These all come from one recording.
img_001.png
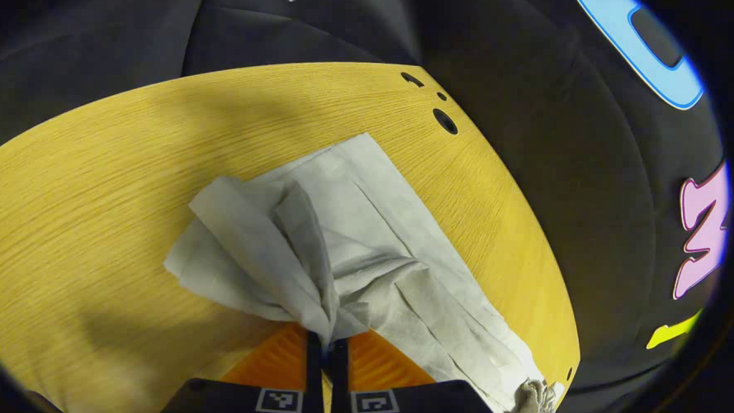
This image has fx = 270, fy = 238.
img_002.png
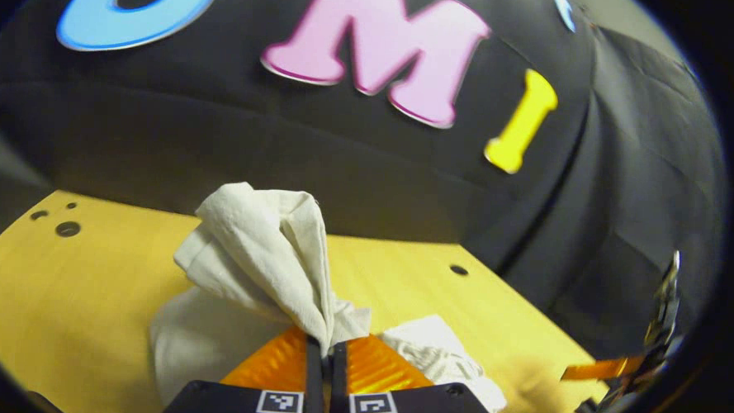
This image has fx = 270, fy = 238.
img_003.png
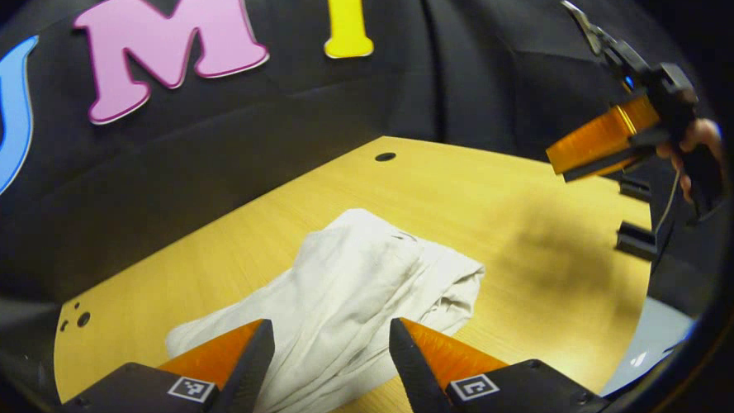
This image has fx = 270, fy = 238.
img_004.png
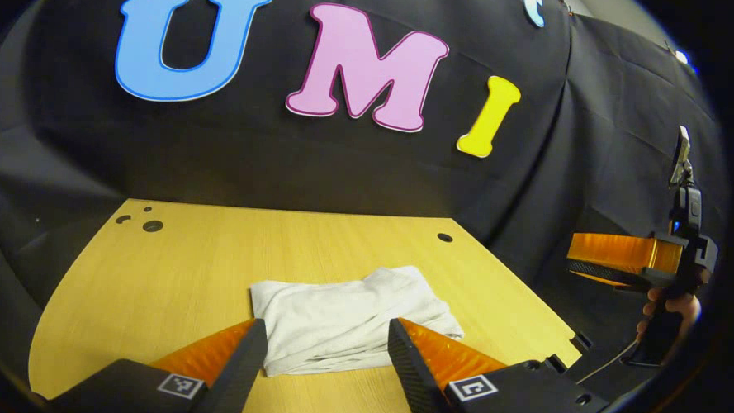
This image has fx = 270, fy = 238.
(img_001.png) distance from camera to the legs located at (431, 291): 16.9 centimeters
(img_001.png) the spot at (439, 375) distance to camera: 14.3 centimeters
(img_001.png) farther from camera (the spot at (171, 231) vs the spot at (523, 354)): the spot at (523, 354)
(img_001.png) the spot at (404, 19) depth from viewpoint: 33.5 centimeters
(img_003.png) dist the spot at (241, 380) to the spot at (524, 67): 94.9 centimeters
